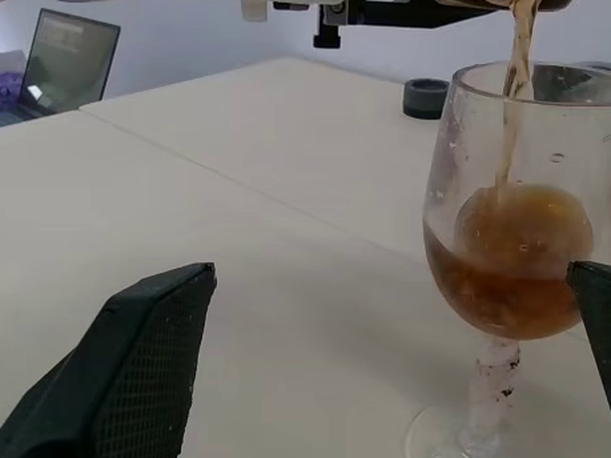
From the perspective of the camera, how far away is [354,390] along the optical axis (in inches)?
10.58

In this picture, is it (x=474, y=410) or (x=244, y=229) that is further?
(x=244, y=229)

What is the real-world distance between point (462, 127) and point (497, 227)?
0.032m

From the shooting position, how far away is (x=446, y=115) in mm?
164

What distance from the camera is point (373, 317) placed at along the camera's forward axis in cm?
31.7

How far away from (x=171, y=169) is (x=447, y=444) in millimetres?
381

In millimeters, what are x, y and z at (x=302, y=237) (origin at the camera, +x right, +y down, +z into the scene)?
(-1, 7, 402)

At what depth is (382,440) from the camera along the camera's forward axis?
24.3 cm

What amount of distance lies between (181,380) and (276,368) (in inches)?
8.17

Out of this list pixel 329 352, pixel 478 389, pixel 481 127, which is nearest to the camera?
pixel 481 127

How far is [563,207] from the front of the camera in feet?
0.490

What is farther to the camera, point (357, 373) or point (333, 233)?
point (333, 233)

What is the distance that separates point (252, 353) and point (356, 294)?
0.080m

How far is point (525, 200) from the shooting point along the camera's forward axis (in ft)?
0.497

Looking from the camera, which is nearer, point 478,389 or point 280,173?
point 478,389

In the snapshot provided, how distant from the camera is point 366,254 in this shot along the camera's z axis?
0.378 metres

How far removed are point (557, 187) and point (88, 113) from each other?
652 mm

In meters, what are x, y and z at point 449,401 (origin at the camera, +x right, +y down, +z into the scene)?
(0.073, 0.087, 0.261)

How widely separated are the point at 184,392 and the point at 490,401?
174 millimetres

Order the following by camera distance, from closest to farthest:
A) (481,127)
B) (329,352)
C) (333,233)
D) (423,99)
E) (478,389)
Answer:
1. (481,127)
2. (478,389)
3. (329,352)
4. (333,233)
5. (423,99)

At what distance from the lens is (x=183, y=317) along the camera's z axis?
0.085m

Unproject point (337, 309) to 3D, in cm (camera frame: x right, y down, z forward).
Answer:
(2.0, 5.0, 32.5)

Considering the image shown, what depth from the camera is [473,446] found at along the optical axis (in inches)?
9.35
